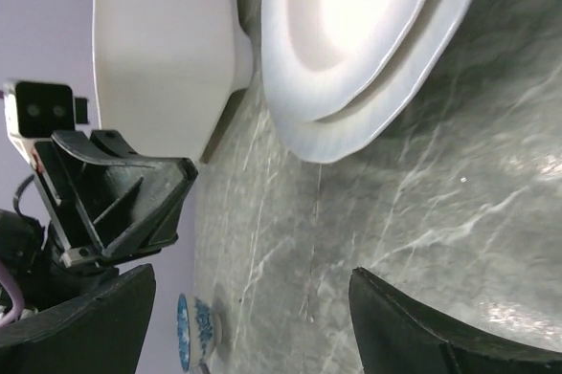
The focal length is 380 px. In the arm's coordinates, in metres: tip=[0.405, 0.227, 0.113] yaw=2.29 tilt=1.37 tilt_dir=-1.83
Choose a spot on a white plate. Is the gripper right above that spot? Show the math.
White plate: at (326, 48)
Where the gripper would land: (444, 270)
Gap right in the image ~ -0.054 m
Gap up in the image ~ 0.135 m
Image right, in the arm's axes = (cos(yaw), sin(yaw)) = (cos(2.29), sin(2.29)) = (-0.659, 0.752)
Image up, in the arm's axes = (-sin(yaw), cos(yaw)) = (-0.752, -0.659)
Move = gap right * image right + gap up * image up = -0.054 * (-0.659, 0.752) + 0.135 * (-0.752, -0.659) = (-0.066, -0.130) m
New position = tip + move = (0.405, 0.227) + (-0.066, -0.130) = (0.339, 0.097) m
Length of the move = sqrt((-0.066)**2 + (-0.130)**2) = 0.146 m
Lined up (within 0.02 m)? 0.146 >= 0.02, so no
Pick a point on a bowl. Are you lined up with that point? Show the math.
Bowl: at (199, 324)
Where the gripper would land: (444, 270)
Gap right in the image ~ -0.406 m
Gap up in the image ~ -0.094 m
Image right, in the arm's axes = (cos(yaw), sin(yaw)) = (cos(2.29), sin(2.29)) = (-0.659, 0.752)
Image up, in the arm's axes = (-sin(yaw), cos(yaw)) = (-0.752, -0.659)
Move = gap right * image right + gap up * image up = -0.406 * (-0.659, 0.752) + (-0.094) * (-0.752, -0.659) = (0.338, -0.243) m
New position = tip + move = (0.405, 0.227) + (0.338, -0.243) = (0.743, -0.016) m
Length of the move = sqrt(0.338**2 + (-0.243)**2) = 0.416 m
Lined up (within 0.02 m)? 0.416 >= 0.02, so no
